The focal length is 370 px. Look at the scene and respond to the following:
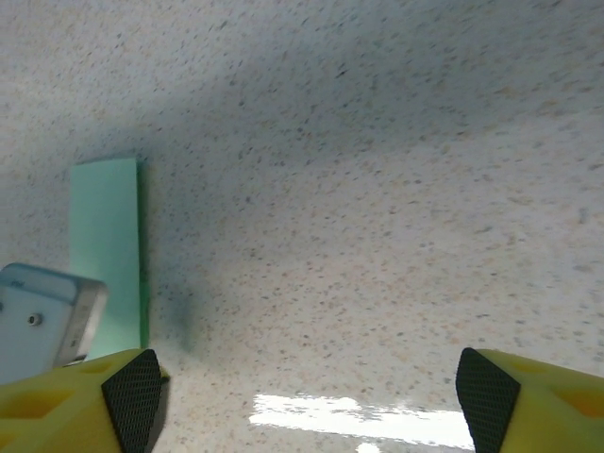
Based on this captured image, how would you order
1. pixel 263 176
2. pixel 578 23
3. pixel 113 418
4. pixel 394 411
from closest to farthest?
pixel 113 418 → pixel 578 23 → pixel 394 411 → pixel 263 176

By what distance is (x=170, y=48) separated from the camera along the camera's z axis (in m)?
0.286

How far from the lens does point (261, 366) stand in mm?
255

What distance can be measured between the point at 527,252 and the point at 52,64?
423 mm

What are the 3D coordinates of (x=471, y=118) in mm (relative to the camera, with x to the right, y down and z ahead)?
(91, -61, 198)

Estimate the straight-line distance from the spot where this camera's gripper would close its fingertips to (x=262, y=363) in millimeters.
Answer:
174

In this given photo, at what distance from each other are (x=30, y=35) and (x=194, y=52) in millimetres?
214

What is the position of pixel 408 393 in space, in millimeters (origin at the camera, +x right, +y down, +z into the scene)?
(61, 95, 214)

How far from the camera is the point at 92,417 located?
6.6 centimetres

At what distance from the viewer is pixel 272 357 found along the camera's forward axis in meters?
0.251

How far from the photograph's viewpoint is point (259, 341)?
25.6 centimetres

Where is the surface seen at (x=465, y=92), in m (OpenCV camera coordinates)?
(0.088, -0.075, 0.199)

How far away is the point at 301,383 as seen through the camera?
0.795 ft

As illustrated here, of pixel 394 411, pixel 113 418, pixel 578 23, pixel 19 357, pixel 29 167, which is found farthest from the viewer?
pixel 29 167

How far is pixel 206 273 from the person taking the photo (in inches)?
10.78

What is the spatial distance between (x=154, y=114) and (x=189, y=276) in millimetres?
133

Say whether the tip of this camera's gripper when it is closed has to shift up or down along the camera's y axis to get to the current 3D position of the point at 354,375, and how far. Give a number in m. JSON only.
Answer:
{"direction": "down", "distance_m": 0.055}

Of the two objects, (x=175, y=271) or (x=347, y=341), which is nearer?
(x=347, y=341)

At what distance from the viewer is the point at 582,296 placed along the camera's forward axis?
17.9cm

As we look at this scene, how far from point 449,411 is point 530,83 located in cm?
18.1

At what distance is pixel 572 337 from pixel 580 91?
121mm

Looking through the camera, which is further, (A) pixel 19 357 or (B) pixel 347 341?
(B) pixel 347 341

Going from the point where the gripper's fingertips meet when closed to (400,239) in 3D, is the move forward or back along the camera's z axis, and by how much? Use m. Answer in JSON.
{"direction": "forward", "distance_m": 0.122}

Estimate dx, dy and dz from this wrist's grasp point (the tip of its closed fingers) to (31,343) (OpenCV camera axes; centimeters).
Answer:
(-11.9, 1.4, 6.5)

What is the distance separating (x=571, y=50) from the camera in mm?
180

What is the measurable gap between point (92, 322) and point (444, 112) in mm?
216

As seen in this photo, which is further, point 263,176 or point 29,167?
point 29,167
